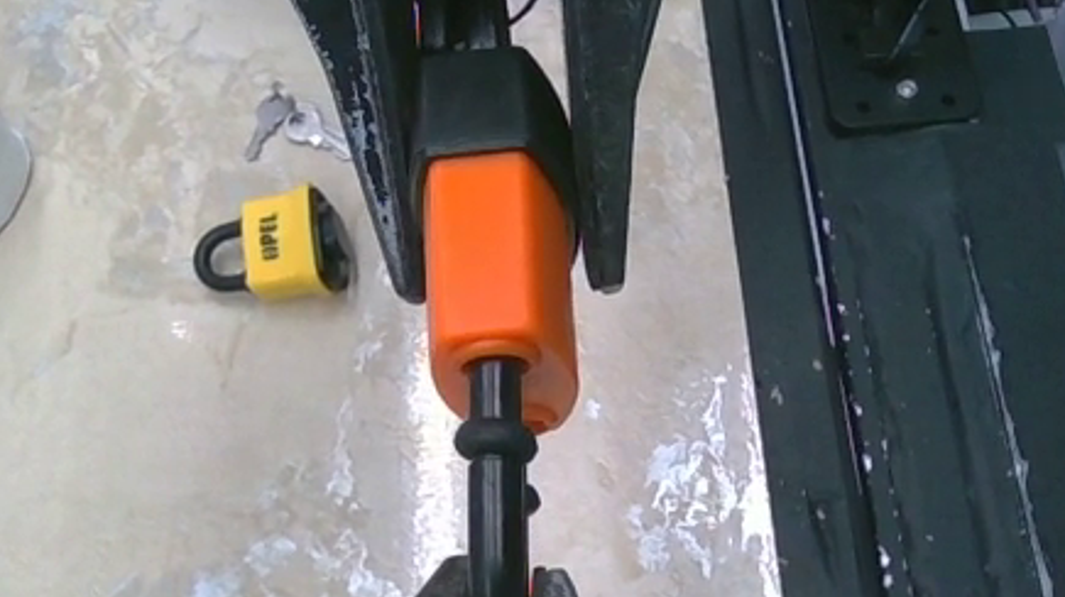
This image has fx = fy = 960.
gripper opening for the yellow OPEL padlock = 4.6 centimeters
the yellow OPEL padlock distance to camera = 41.8 centimeters
